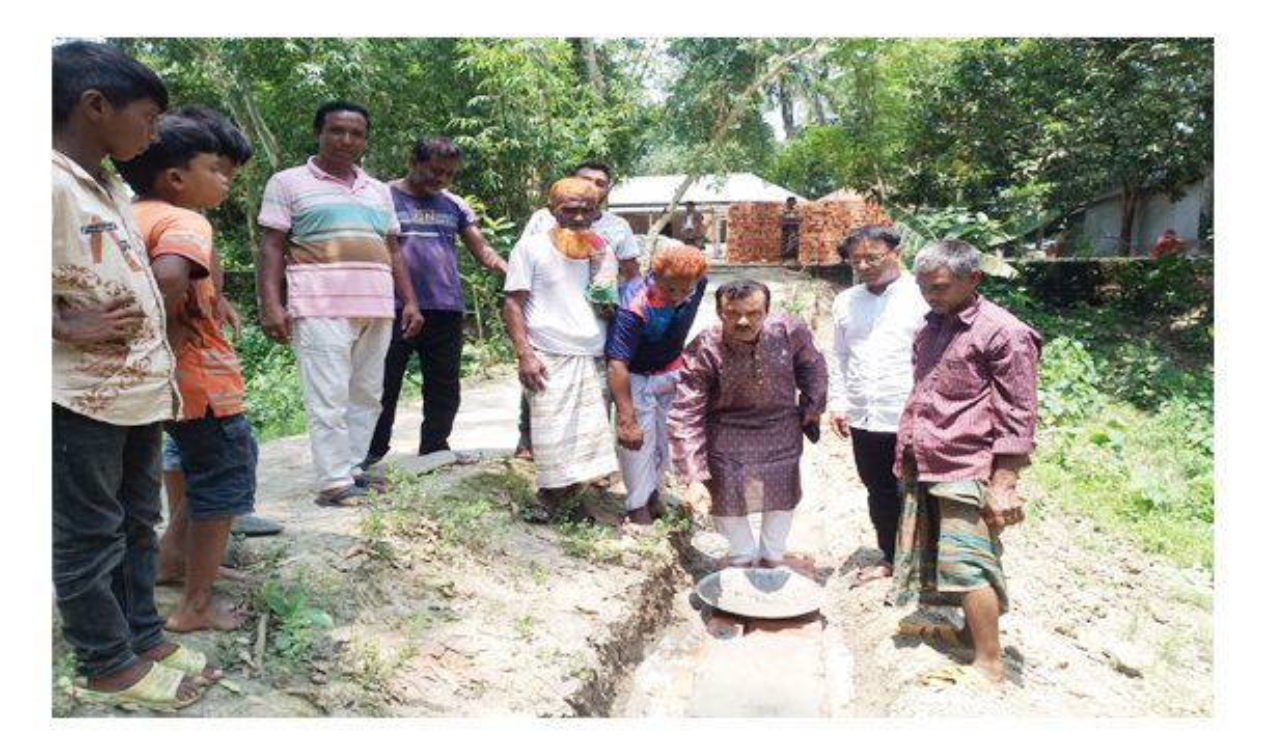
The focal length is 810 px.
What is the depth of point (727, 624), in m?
3.722
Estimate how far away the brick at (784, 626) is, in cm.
368.3
